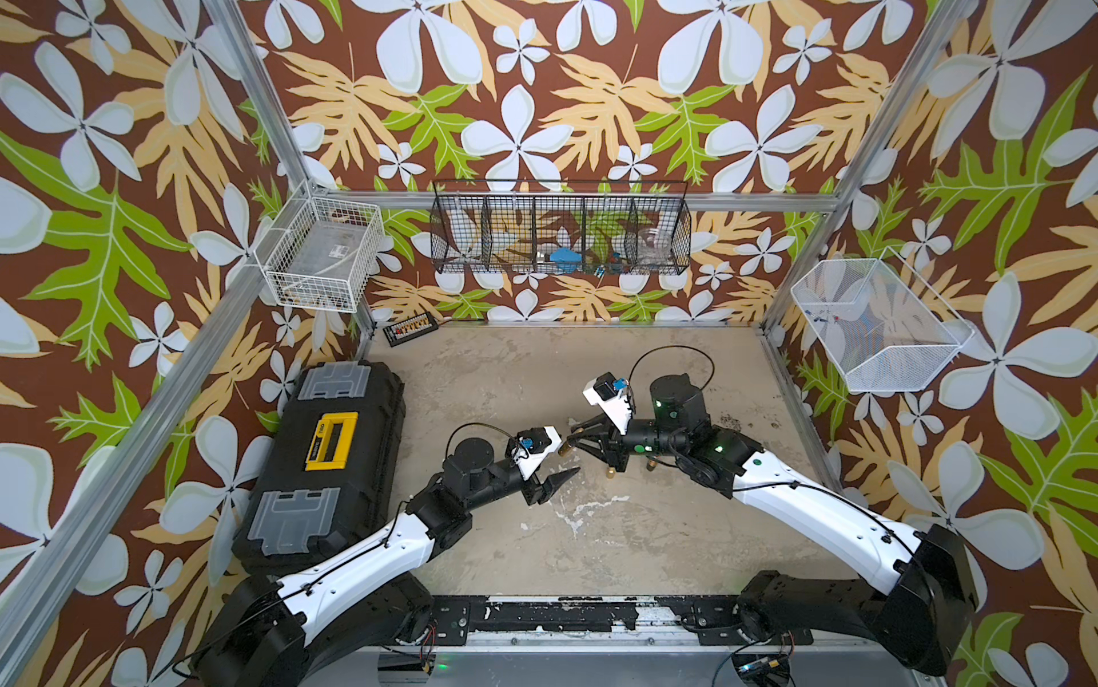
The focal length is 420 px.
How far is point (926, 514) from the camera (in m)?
0.734
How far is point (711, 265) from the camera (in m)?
1.110
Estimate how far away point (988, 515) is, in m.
0.630
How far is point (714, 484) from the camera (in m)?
0.560
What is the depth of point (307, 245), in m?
0.890
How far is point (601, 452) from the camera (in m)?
0.673
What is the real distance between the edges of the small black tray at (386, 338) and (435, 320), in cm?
14.6
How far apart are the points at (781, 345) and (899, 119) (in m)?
0.591
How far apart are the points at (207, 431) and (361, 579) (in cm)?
40.3
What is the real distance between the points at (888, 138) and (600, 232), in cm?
59.4
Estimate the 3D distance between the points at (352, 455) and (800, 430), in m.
1.023
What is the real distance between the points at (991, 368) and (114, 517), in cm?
118.4
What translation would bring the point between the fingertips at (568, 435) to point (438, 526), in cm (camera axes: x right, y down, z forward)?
-18.8, 10.3, -13.4
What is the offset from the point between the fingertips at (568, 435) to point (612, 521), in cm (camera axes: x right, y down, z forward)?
9.9, 20.6, 16.3
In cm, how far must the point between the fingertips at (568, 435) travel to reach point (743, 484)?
28.3
